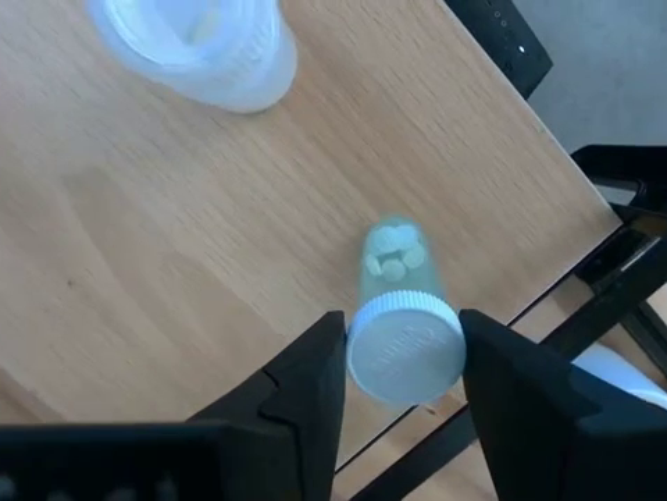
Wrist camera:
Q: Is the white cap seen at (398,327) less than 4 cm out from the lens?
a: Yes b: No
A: b
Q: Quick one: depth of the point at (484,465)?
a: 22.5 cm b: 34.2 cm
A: b
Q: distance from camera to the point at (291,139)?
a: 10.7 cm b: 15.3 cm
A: b
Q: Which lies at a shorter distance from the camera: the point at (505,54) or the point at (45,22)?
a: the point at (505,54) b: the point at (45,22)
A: b
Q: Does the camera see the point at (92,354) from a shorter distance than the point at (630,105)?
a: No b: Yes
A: b
